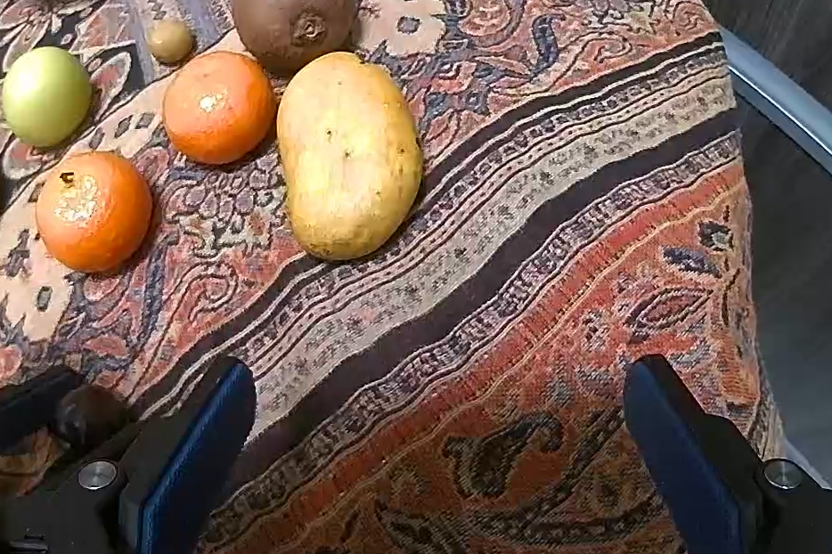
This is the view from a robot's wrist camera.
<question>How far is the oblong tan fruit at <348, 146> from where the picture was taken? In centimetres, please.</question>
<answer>I'd estimate 17.4 centimetres.</answer>
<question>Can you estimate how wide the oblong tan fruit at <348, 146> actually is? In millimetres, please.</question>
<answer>46 millimetres or so.</answer>
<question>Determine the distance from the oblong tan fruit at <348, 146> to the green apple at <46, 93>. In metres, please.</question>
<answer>That's roughly 0.157 metres.</answer>
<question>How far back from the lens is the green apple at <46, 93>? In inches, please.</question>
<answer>Looks like 8.0 inches.</answer>
